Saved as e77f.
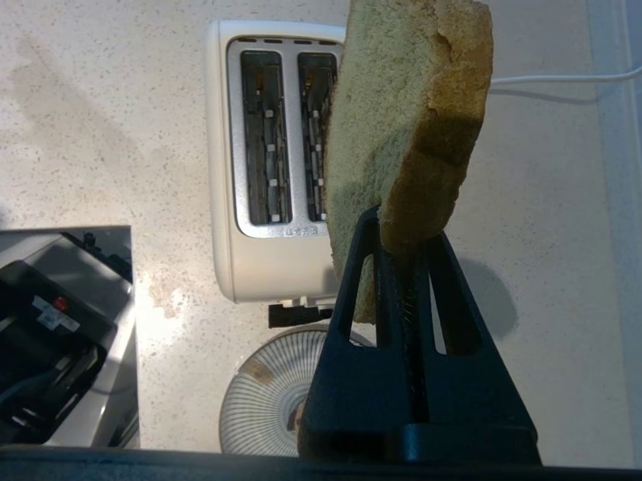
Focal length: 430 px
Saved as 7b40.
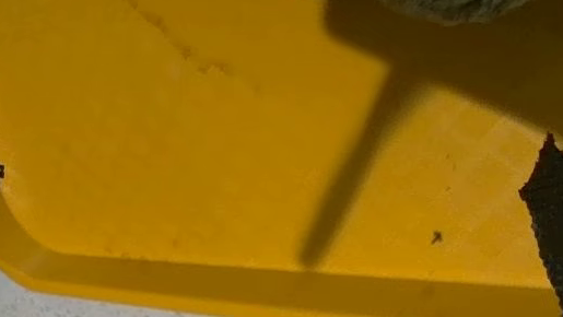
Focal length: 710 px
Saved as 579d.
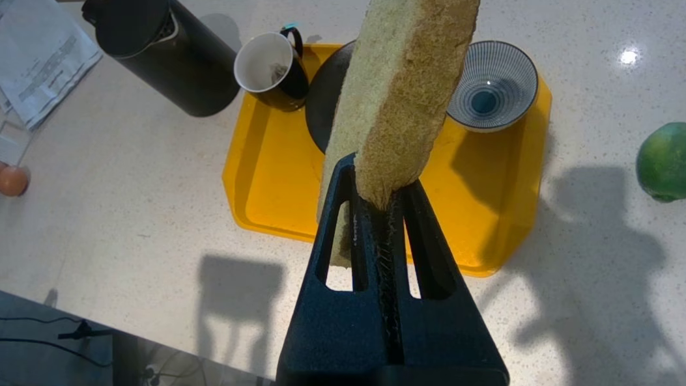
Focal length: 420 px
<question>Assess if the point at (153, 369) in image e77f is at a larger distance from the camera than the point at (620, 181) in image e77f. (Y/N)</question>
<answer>N</answer>
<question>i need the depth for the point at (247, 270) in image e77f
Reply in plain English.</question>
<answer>From the lens, the point at (247, 270) in image e77f is about 12.3 inches away.</answer>
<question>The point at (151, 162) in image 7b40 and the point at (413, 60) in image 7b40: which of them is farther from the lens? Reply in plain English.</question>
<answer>Measured from the camera, the farther of the point at (151, 162) in image 7b40 and the point at (413, 60) in image 7b40 is the point at (151, 162) in image 7b40.</answer>
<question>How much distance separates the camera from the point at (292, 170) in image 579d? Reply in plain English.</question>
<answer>The point at (292, 170) in image 579d sits 24.7 inches from the camera.</answer>
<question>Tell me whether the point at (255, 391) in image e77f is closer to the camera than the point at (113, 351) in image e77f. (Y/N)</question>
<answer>Y</answer>
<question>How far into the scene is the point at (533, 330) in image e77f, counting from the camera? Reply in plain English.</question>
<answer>The point at (533, 330) in image e77f sits 20.6 inches from the camera.</answer>
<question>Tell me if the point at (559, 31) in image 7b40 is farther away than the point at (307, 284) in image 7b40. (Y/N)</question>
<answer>N</answer>
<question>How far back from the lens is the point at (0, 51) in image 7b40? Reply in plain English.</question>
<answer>The estimated depth of the point at (0, 51) in image 7b40 from the camera is 9.2 inches.</answer>
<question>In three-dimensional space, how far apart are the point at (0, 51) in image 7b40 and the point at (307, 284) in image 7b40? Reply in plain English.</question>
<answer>The actual distance between the point at (0, 51) in image 7b40 and the point at (307, 284) in image 7b40 is close to 5.1 inches.</answer>
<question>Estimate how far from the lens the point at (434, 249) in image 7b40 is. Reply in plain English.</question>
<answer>The range from the camera to the point at (434, 249) in image 7b40 is 7.3 inches.</answer>
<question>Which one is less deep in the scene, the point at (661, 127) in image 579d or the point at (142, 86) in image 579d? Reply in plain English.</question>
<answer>In the comparison between the point at (661, 127) in image 579d and the point at (142, 86) in image 579d, the closer to the camera is the point at (661, 127) in image 579d.</answer>
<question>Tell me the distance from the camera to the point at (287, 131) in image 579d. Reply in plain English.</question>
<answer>Looking through the camera, the point at (287, 131) in image 579d is about 25.4 inches away.</answer>
